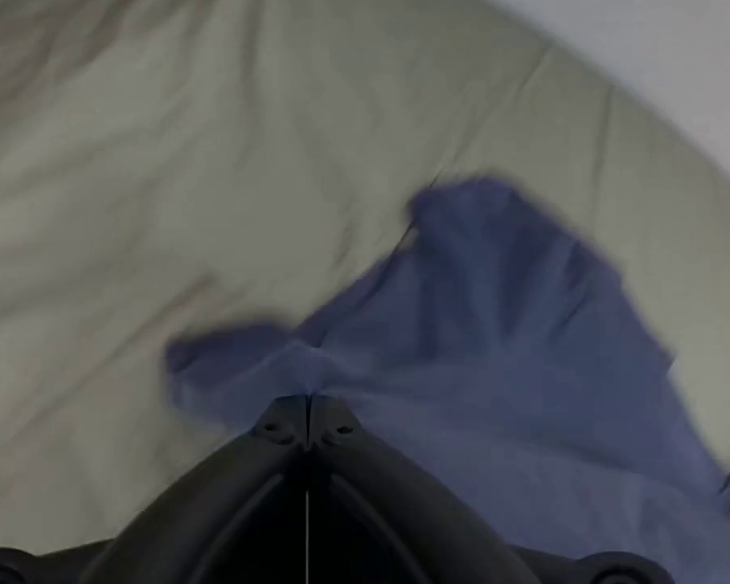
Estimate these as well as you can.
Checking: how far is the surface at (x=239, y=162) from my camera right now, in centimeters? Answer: It's 33.6 cm away.
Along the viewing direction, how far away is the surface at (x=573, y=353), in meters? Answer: Approximately 0.390 m.
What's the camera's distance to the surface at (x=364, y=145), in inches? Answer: I'd estimate 15.8 in.
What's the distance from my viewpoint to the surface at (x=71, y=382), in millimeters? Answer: Estimated at 220 mm.
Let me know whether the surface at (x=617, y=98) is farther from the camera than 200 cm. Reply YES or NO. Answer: NO.
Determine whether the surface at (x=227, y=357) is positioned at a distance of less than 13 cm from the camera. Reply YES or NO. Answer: NO.
